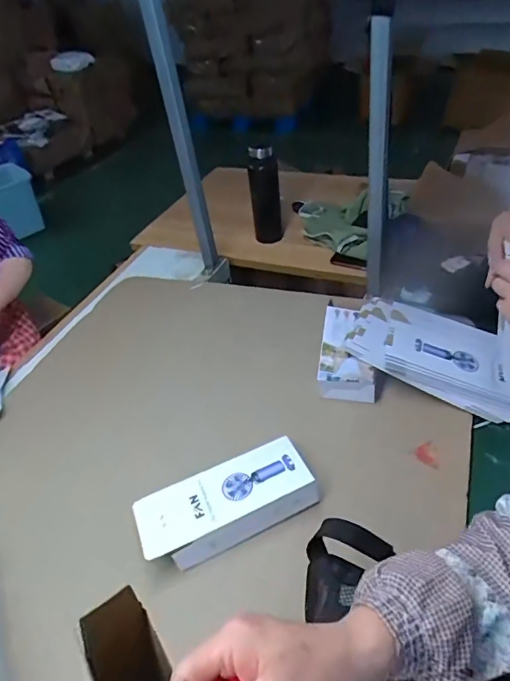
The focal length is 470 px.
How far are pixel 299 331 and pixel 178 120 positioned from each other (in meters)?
0.54

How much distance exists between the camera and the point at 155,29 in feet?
2.86

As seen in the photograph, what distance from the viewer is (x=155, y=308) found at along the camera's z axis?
1.19 metres

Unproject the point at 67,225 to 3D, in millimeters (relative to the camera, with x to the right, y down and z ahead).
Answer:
(-901, -551, 2247)

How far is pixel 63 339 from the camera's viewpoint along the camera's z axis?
1.08m

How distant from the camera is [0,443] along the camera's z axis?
0.90 metres

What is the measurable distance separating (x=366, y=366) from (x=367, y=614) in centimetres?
54.5

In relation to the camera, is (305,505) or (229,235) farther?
(229,235)

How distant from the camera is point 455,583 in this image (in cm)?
33.4

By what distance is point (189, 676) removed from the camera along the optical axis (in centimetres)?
28.4

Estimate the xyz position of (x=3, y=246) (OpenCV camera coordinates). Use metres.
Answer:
(-0.596, -0.222, 1.110)

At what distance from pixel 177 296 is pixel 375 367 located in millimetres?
566

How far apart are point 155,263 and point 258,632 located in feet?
3.73

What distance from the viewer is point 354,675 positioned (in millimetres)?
286

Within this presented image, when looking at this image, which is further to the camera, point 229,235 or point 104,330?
point 229,235

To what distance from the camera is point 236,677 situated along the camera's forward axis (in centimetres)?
28.7

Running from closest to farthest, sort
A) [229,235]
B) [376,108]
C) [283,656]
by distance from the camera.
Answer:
1. [283,656]
2. [376,108]
3. [229,235]

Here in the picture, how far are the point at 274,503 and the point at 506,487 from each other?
0.35 metres

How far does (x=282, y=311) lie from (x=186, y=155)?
41.3 cm

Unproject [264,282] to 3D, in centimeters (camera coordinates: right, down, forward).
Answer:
(2.5, -15.8, 126.6)

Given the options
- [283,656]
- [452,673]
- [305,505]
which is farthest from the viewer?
[305,505]

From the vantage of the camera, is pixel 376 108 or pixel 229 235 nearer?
pixel 376 108

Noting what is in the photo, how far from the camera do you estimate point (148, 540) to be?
64.2 cm
